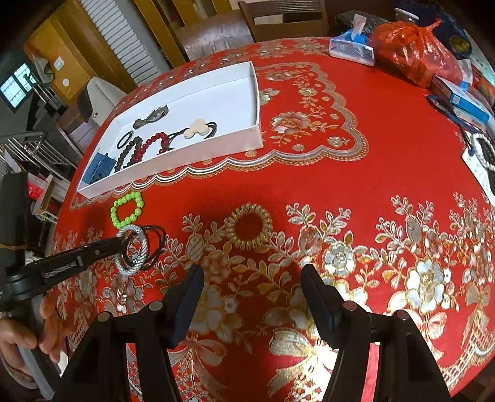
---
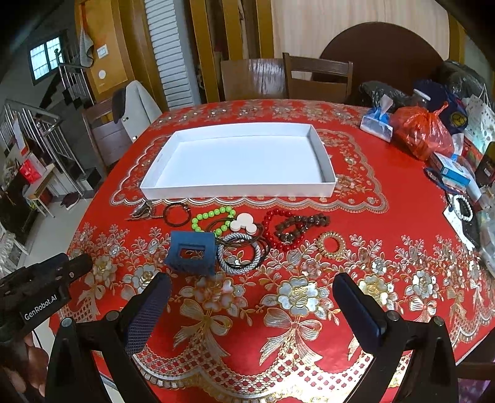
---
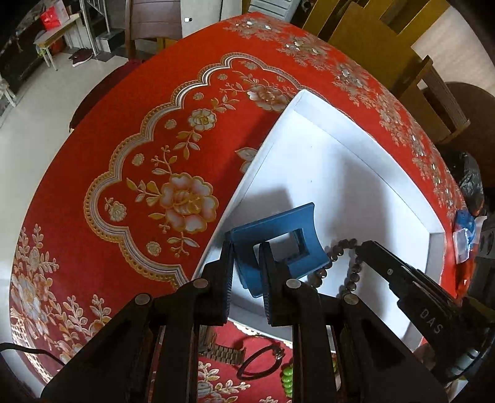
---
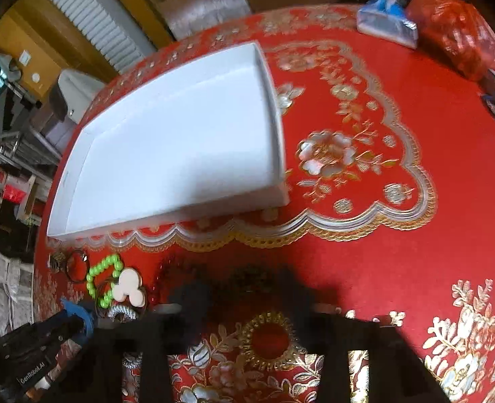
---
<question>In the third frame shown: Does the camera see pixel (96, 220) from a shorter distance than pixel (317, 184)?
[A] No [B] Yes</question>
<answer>B</answer>
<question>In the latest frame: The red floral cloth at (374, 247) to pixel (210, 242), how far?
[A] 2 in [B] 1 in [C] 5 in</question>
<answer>C</answer>
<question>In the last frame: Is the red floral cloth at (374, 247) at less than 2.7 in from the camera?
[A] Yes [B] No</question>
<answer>B</answer>
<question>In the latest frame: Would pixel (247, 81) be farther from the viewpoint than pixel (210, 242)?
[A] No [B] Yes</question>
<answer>B</answer>
